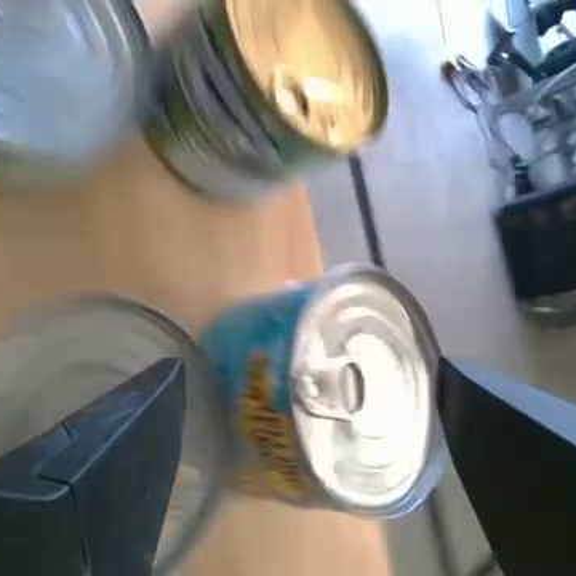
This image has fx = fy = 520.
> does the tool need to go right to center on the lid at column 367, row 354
Yes
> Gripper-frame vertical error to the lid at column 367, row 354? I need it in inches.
1.1 in down
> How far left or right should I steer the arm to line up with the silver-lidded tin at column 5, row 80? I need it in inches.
3.7 in to the left
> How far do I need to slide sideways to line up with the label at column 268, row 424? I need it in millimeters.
11 mm to the left
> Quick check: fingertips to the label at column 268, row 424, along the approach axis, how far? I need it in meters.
0.041 m
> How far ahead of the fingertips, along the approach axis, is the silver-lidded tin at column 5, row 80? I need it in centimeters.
7.9 cm
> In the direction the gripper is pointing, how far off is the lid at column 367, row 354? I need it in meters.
0.063 m
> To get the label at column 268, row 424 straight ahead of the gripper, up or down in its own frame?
Down
